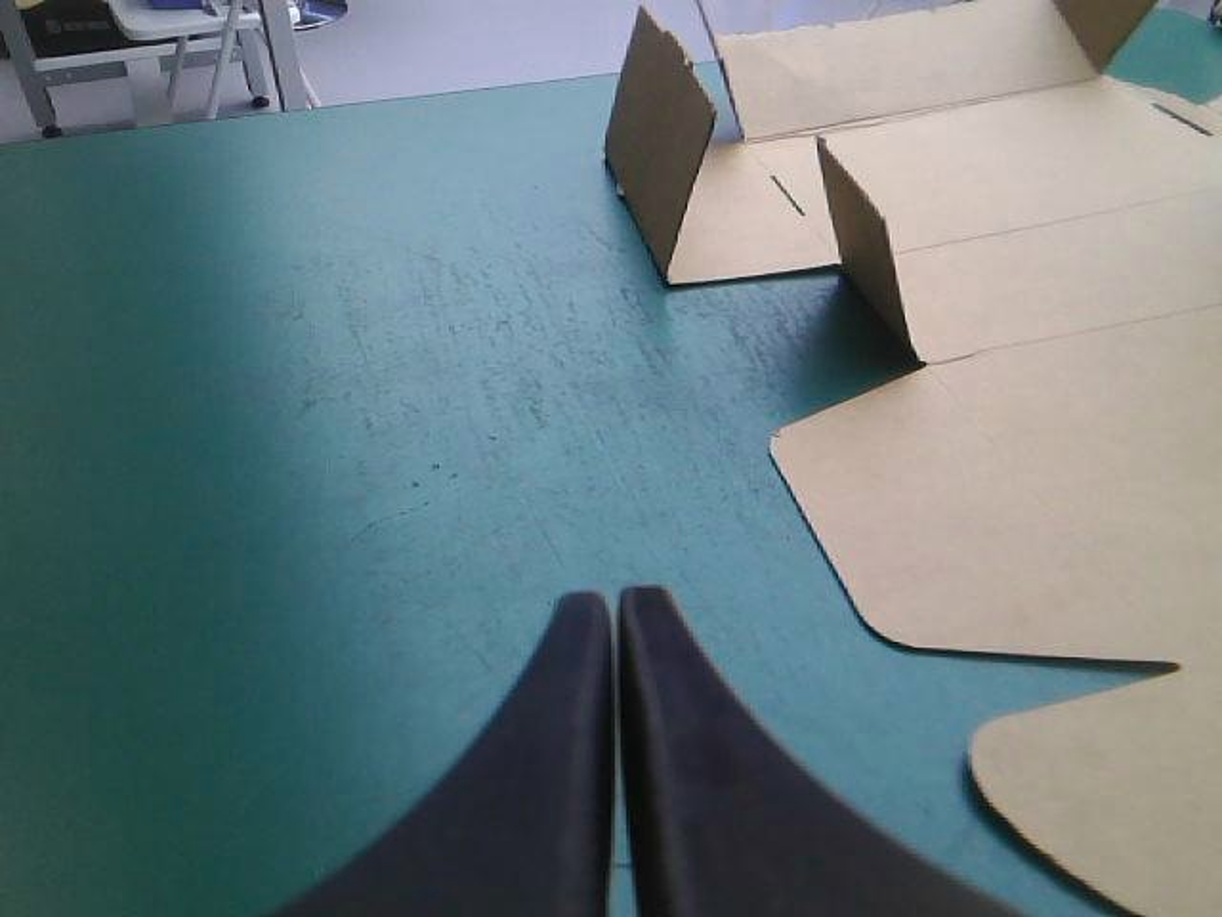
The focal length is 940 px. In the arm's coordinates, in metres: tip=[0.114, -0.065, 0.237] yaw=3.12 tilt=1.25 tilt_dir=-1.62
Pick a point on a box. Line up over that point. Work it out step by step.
Box: at (1032, 461)
Going straight down, the gripper lands: below the picture
Error right in the picture ≈ 0.197 m
Error up in the picture ≈ 0.231 m
Picture right, in the arm's axes = (cos(yaw), sin(yaw)) = (cos(3.12), sin(3.12)) = (-1.000, 0.022)
Picture up, in the arm's axes = (-sin(yaw), cos(yaw)) = (-0.022, -1.000)
Move = error right × picture right + error up × picture up = 0.197 × (-1.000, 0.022) + 0.231 × (-0.022, -1.000) = (-0.202, -0.227) m
New position = tip + move = (0.114, -0.065) + (-0.202, -0.227) = (-0.088, -0.292) m
Length of the move = √((-0.202)² + (-0.227)²) = 0.304 m
Lined up already (within 0.02 m)? 0.304 ≥ 0.02, so no
